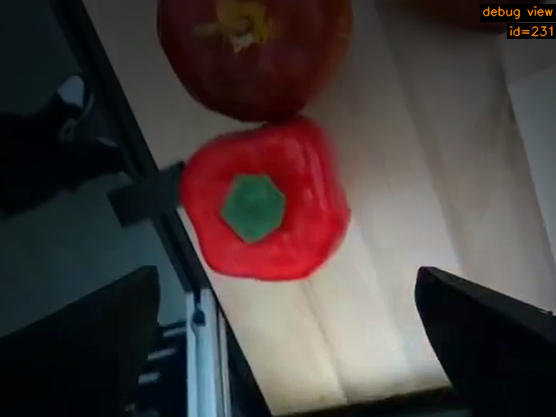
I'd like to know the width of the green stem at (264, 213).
Roughly 2.4 cm
